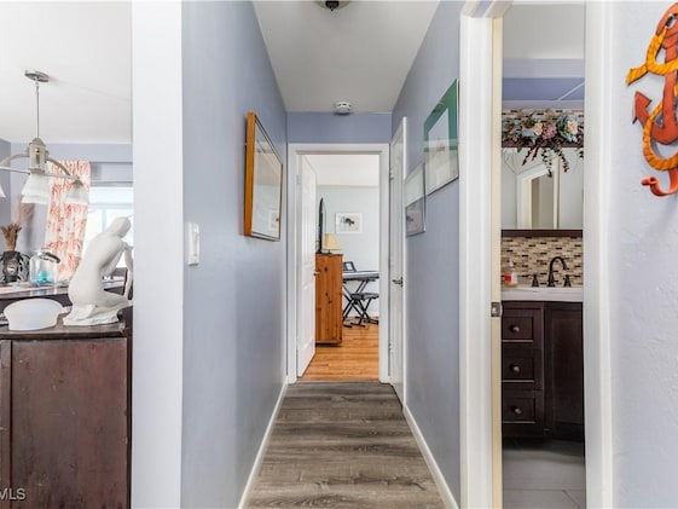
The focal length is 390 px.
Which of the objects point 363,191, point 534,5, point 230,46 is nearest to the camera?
point 230,46

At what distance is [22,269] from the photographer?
4.12 metres

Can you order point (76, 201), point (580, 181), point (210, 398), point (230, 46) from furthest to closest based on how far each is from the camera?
point (76, 201)
point (580, 181)
point (230, 46)
point (210, 398)

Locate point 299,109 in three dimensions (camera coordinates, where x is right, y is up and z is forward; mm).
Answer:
(-348, 1255, 3326)

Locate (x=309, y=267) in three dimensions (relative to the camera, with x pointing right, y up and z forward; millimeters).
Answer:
(-293, -132, 3846)

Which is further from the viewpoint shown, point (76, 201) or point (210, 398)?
point (76, 201)

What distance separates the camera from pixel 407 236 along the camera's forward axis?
2.72 m

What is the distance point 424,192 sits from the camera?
2153 millimetres

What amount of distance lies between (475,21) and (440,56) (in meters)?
0.44

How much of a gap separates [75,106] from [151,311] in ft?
11.3

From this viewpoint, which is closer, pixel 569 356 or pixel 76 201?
pixel 569 356

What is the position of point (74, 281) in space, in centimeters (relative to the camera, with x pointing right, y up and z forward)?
(-72, -7, 103)

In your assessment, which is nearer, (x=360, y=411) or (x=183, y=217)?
(x=183, y=217)

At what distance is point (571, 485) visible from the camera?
1923mm

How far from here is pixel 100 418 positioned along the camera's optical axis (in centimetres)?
95

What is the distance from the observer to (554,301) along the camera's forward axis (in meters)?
2.12

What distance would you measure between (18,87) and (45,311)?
119 inches

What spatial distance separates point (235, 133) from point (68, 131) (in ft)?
11.8

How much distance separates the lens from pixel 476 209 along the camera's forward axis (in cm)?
148

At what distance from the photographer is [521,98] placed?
8.12 ft

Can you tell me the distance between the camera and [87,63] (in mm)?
2636

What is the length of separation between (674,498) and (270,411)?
213cm

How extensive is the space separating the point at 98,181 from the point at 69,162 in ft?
1.21
